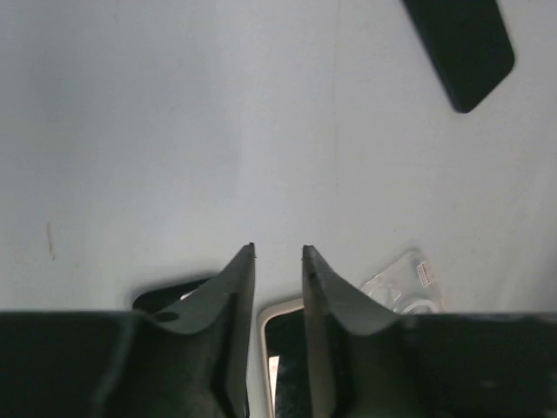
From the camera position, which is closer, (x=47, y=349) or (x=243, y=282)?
(x=47, y=349)

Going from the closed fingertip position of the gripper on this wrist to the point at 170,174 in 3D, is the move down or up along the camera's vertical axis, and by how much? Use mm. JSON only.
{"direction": "up", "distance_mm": 42}

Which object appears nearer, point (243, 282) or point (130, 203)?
point (243, 282)

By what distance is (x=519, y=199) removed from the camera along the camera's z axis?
0.36 metres

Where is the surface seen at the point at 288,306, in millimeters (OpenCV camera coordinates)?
(6, 79, 285)

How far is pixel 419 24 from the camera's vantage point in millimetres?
257

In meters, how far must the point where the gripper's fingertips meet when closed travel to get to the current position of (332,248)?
0.15

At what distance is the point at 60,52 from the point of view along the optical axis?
187mm

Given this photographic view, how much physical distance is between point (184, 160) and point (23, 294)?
135 mm

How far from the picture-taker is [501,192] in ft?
1.13

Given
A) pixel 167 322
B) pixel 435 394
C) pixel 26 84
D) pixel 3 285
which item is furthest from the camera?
pixel 3 285

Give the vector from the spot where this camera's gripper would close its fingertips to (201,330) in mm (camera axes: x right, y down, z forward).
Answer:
(-12, 2, -92)

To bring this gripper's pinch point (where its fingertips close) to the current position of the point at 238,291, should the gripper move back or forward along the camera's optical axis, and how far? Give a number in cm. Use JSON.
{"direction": "back", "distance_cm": 5.6}

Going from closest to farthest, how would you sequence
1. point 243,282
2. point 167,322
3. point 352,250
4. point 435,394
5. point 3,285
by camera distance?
point 435,394 → point 167,322 → point 243,282 → point 3,285 → point 352,250

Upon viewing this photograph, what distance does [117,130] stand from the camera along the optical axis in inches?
8.21

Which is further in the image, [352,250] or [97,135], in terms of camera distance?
[352,250]

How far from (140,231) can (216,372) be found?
190 millimetres

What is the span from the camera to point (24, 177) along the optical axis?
0.20 metres

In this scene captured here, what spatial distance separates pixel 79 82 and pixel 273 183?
137 millimetres

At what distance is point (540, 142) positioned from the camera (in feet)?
1.13

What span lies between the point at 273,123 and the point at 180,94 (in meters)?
0.07

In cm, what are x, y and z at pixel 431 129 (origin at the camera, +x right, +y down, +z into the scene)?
(12.9, -7.1, 29.1)

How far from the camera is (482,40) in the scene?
28.0 centimetres

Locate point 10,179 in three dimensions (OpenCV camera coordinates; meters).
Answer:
(-0.159, -0.019, 0.197)

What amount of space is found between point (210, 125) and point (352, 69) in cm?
11.3

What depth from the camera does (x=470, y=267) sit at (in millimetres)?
362

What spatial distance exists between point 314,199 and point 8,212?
0.20 m
